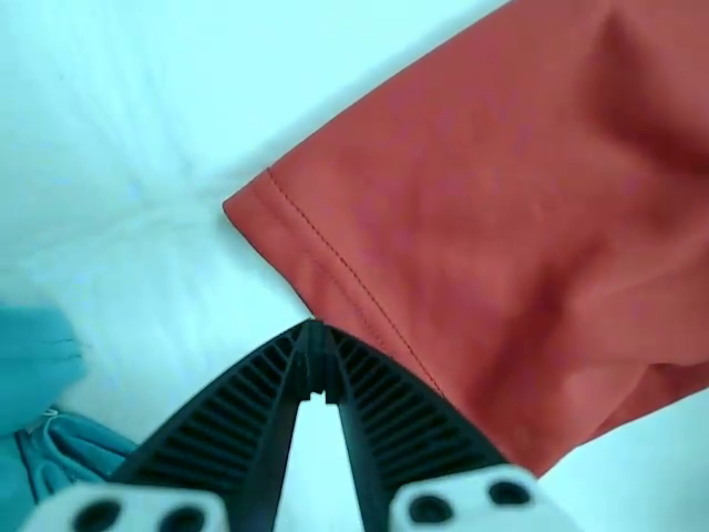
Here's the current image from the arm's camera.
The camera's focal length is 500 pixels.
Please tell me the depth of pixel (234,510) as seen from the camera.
7.6 cm from the camera.
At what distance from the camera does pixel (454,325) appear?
About 17.9 cm.
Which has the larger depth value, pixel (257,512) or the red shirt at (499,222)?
The red shirt at (499,222) is further.
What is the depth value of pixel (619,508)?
Roughly 20.2 cm.
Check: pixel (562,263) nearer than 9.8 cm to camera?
nope
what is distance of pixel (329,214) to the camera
It's about 16.6 cm away.
